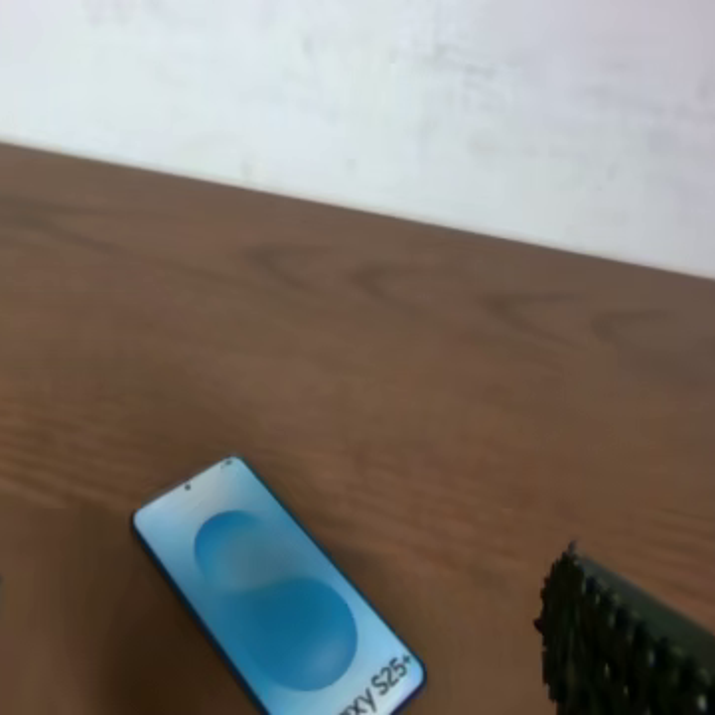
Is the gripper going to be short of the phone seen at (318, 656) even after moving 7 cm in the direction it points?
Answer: Yes.
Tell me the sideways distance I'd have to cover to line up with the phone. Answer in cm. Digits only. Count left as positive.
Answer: -2
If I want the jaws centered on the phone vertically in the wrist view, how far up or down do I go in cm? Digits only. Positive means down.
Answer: 19
